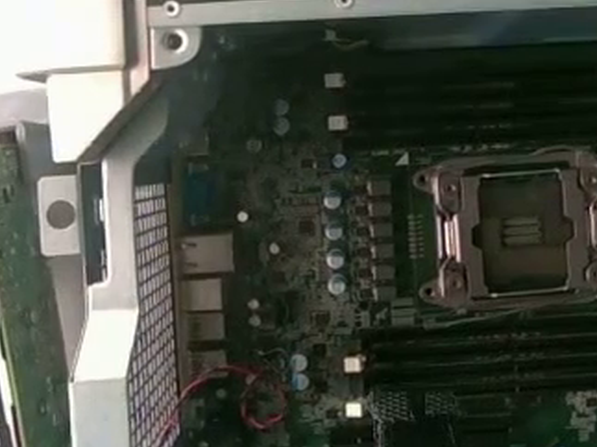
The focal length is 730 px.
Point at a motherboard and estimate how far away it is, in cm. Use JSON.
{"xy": [477, 237], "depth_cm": 35.8}
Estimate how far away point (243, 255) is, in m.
0.36
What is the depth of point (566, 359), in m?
0.36
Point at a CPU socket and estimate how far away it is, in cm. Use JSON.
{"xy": [522, 218], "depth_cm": 35.9}
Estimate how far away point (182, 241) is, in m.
0.33
